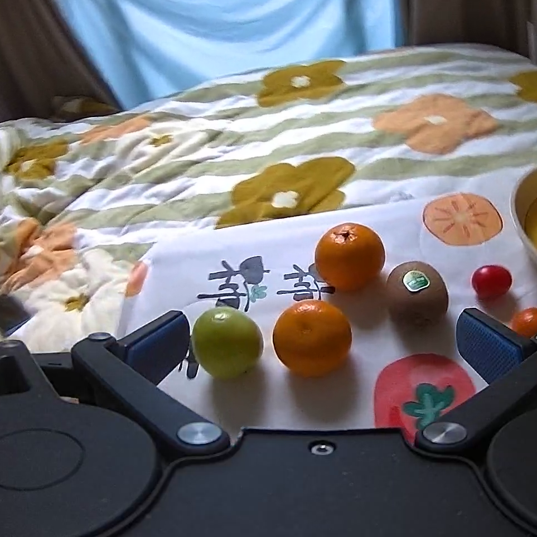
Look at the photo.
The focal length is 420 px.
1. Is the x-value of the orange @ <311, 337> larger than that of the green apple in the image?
yes
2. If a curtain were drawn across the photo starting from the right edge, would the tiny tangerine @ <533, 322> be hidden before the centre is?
yes
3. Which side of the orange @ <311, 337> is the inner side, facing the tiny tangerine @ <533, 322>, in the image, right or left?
right
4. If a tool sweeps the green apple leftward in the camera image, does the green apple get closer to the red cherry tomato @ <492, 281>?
no
